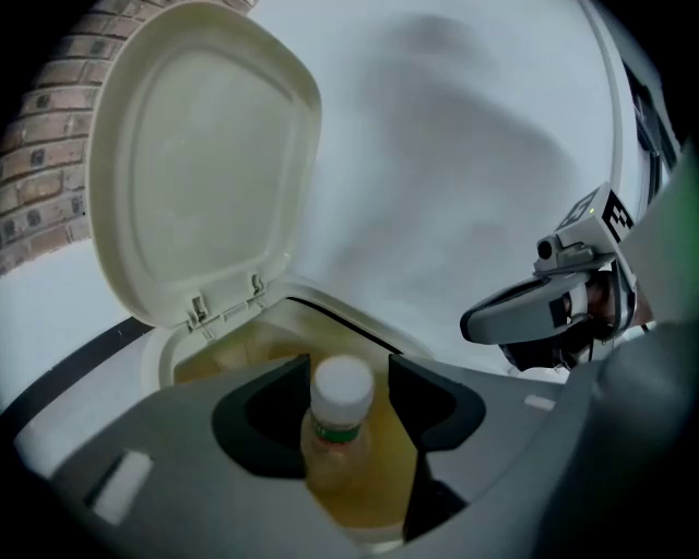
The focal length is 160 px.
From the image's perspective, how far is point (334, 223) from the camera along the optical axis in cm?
27.3

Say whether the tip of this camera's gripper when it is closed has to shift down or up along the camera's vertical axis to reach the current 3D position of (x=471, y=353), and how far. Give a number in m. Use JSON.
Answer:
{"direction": "down", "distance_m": 0.104}

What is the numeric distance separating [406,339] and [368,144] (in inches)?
13.79

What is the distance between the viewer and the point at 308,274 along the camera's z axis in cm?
32.0

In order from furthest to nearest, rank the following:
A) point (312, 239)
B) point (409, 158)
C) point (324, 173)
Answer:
point (312, 239), point (324, 173), point (409, 158)

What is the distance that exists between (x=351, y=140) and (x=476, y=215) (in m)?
0.229

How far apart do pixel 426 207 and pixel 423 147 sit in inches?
3.65

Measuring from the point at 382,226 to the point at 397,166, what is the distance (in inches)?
3.80

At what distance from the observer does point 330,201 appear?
262mm

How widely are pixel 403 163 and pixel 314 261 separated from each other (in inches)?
8.93

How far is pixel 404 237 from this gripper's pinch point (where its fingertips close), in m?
0.200

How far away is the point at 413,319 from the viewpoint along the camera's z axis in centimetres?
29.0

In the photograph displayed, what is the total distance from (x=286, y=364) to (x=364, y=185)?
0.257 meters

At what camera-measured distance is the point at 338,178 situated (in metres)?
0.246

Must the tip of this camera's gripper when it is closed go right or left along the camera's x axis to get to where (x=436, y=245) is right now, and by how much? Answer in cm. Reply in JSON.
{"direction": "right", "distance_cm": 13.1}

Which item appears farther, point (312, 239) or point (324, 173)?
point (312, 239)

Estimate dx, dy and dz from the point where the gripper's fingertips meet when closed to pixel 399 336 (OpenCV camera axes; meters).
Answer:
(0.091, 0.066, 0.194)

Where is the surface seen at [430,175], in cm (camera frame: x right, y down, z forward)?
(12.3, -15.1, 20.8)

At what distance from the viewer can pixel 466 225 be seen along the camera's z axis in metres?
0.215

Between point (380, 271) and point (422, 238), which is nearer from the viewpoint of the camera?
point (422, 238)

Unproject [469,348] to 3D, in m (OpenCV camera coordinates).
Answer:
(0.242, 0.146, 0.271)

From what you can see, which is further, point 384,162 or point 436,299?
point 436,299

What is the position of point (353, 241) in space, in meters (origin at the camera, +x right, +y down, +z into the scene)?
(0.008, -0.059, 0.276)

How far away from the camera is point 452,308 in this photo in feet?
0.859

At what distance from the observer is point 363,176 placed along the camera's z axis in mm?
235

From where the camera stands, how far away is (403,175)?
219 mm

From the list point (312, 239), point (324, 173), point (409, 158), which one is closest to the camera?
point (409, 158)
